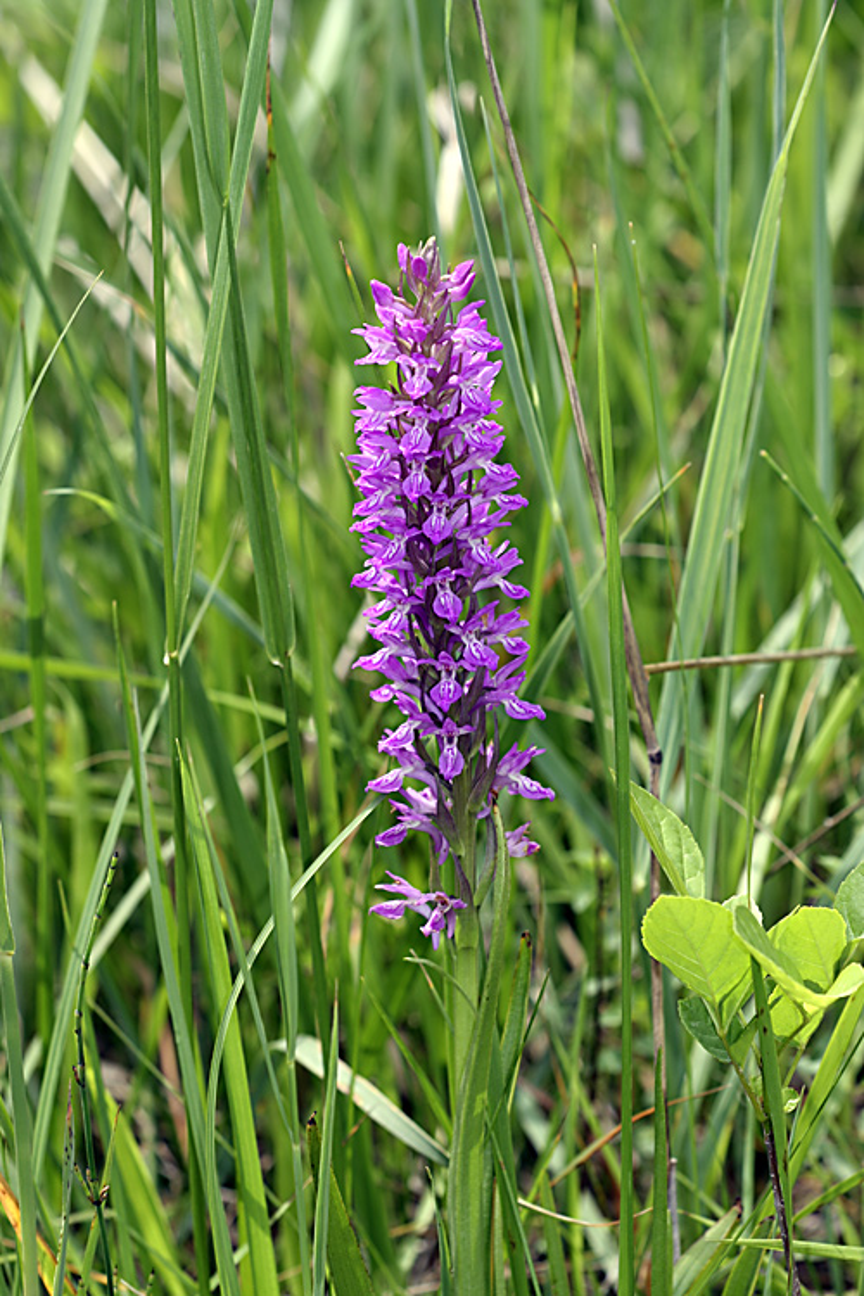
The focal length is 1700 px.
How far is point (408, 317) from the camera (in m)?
0.28
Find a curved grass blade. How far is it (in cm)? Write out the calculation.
Pixel: (726, 439)
Edges: (664, 787), (825, 30)
Size in pixels = sqrt((825 - 664)^2 + (787 - 30)^2) = 774 px
Real size: about 15.3 cm
Depth = focal length * real size / size in pixels = 1700 * 15.3 / 774 = 33.6 cm
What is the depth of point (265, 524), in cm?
30.1
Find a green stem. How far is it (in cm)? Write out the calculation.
Pixel: (465, 994)
Edges: (455, 1117), (470, 906)
Size in pixels = sqrt((470 - 455)^2 + (1117 - 906)^2) = 212 px
Real size: about 3.5 cm
Depth = focal length * real size / size in pixels = 1700 * 3.5 / 212 = 28.1 cm
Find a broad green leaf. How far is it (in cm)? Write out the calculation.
Pixel: (372, 1101)
Edges: (280, 1042), (446, 1162)
Size in pixels = sqrt((446 - 280)^2 + (1162 - 1042)^2) = 205 px
Real size: about 3.9 cm
Depth = focal length * real size / size in pixels = 1700 * 3.9 / 205 = 32.3 cm
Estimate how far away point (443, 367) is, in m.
0.27
